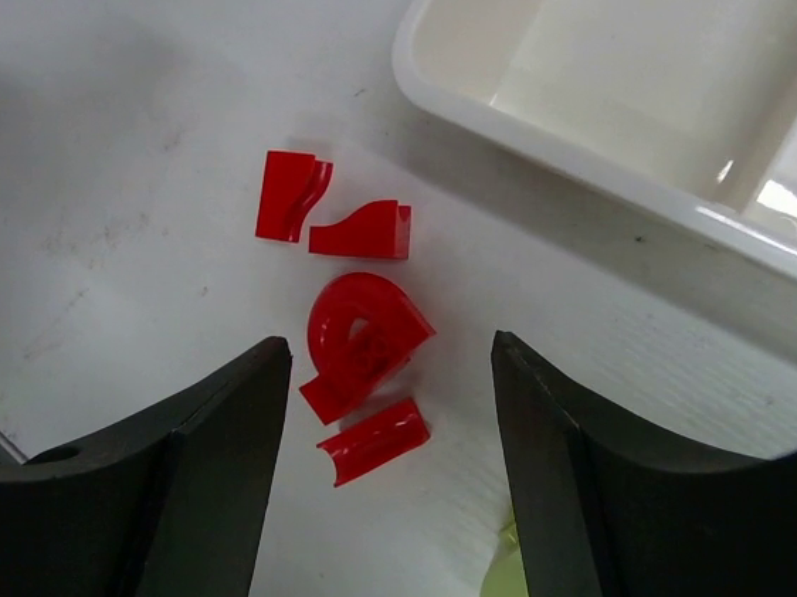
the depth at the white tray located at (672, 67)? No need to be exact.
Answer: 17 cm
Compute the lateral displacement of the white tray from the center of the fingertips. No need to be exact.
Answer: 9 cm right
